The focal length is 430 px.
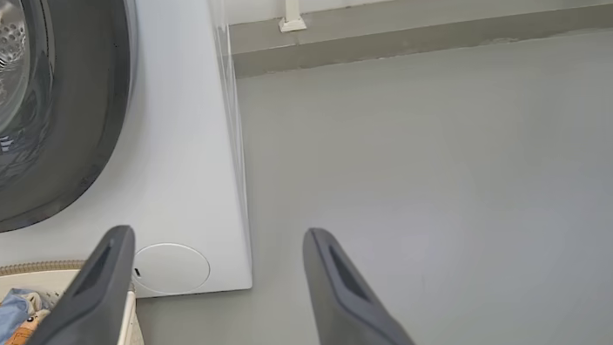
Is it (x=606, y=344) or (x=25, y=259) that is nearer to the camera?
(x=25, y=259)

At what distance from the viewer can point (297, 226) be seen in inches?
27.97

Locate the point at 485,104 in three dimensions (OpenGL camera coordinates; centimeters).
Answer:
(35.7, 14.0, -98.3)

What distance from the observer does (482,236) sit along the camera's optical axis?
2.256 feet

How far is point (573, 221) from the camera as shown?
2.322ft

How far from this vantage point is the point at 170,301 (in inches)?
23.27

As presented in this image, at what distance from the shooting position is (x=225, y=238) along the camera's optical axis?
1.710 feet

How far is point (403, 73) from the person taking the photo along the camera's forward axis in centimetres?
112.9

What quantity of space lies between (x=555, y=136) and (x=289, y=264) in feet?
1.821

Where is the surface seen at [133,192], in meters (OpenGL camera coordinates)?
(-0.192, -0.023, -0.457)

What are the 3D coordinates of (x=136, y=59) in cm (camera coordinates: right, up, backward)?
(-15.0, 10.1, -36.3)

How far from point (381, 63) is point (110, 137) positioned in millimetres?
939

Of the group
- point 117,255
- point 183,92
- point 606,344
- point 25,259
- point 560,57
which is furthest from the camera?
point 560,57

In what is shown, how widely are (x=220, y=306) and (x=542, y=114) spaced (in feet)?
2.381

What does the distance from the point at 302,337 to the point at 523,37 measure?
103.3cm

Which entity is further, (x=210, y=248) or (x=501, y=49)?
(x=501, y=49)

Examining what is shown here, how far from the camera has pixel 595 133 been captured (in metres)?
0.884

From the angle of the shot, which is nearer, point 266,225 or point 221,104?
point 221,104

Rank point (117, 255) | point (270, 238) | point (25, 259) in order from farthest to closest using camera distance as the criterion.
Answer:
1. point (270, 238)
2. point (25, 259)
3. point (117, 255)

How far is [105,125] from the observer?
0.352 meters

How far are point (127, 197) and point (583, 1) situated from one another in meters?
1.264

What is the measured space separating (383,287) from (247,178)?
0.326 m

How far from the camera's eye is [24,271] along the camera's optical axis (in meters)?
0.475
